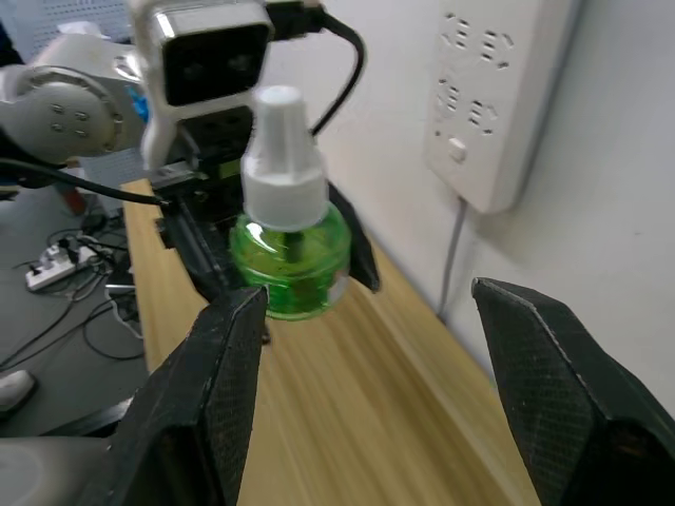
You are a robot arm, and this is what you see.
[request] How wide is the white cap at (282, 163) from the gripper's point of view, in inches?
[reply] It measures about 0.9 inches.
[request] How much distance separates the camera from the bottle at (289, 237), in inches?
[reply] 5.1 inches, roughly.
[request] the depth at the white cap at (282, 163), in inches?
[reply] It's 4.4 inches away.
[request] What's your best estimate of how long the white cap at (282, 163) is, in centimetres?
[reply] Looks like 4.2 centimetres.
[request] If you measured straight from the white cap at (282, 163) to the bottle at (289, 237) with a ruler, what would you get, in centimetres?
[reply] Roughly 2.6 centimetres in a straight line.
